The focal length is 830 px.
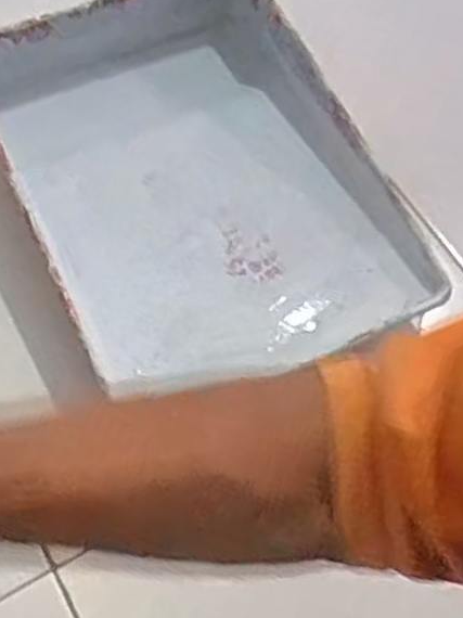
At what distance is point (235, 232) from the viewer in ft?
2.17

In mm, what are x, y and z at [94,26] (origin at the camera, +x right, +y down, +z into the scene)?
(-119, -245, 706)

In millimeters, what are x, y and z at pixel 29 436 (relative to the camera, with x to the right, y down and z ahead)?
(-80, 50, 326)

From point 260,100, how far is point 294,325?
0.23m

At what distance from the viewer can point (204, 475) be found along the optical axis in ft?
1.07

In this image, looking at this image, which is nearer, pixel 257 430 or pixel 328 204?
pixel 257 430

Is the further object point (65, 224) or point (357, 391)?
point (65, 224)

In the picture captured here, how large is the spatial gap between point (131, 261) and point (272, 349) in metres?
0.13

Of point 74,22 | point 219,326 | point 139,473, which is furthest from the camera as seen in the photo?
point 74,22

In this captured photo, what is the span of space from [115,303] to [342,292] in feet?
0.57

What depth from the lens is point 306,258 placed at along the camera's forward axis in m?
0.65

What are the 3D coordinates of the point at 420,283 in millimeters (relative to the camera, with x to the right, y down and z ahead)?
(144, -20, 650)

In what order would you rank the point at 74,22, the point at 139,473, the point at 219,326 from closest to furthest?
1. the point at 139,473
2. the point at 219,326
3. the point at 74,22

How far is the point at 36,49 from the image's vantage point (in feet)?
2.29

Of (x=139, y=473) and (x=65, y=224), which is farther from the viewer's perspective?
(x=65, y=224)

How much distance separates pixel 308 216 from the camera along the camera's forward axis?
66.6 centimetres

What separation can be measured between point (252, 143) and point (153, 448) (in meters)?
0.44

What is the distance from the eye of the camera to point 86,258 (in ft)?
2.07

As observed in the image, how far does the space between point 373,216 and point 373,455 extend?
1.181 feet

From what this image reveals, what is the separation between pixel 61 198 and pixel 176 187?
0.315 feet

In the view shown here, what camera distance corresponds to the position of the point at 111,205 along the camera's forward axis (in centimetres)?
66.7

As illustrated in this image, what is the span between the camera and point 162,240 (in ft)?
2.16

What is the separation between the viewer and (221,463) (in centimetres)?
33.0
